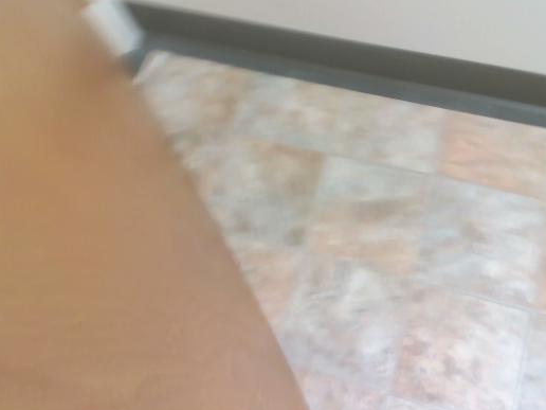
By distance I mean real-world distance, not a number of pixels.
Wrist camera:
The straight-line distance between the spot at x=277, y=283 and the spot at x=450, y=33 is 50.6 cm.
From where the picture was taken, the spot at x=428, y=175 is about 110.9 cm away.
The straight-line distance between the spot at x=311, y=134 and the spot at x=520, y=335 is 48.4 cm.
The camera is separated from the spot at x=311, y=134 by 116.5 cm.
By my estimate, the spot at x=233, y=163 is 117.1 cm from the camera.
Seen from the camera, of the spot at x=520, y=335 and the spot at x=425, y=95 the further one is the spot at x=425, y=95.
